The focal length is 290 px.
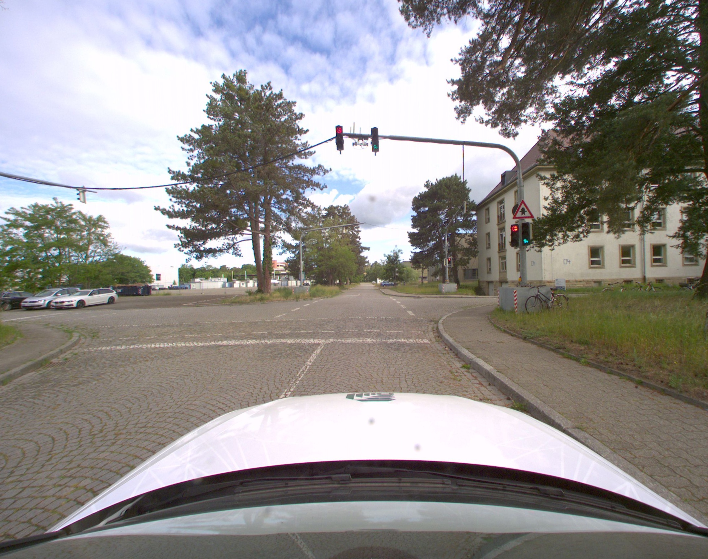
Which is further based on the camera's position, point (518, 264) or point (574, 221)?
point (518, 264)

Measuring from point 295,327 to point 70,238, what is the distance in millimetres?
33069

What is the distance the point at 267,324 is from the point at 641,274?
114 feet

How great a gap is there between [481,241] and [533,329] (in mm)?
39639

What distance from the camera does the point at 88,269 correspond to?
32.1 metres

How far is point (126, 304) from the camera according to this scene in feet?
86.7

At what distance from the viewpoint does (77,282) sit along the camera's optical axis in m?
30.7

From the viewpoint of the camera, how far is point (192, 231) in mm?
23402

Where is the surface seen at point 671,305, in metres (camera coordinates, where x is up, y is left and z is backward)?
(-0.43, -5.45, -4.80)

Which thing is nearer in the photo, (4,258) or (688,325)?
(688,325)

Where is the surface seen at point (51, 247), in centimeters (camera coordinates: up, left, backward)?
(303, 2894, -2950)

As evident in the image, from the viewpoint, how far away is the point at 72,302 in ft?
76.6

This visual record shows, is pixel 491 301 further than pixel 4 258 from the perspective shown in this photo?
No

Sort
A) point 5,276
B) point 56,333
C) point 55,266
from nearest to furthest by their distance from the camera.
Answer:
point 56,333
point 5,276
point 55,266

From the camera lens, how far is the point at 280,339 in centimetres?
806

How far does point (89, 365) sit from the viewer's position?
6422 mm

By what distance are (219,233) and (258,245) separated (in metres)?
3.97

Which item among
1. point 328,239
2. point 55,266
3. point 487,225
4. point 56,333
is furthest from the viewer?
point 328,239

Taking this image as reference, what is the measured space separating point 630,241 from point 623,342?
3196cm

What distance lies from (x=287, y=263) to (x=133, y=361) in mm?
59871

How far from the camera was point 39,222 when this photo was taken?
96.8 ft

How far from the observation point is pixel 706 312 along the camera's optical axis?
373cm

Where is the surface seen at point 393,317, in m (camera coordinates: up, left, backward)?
(-1.55, -1.65, -11.97)
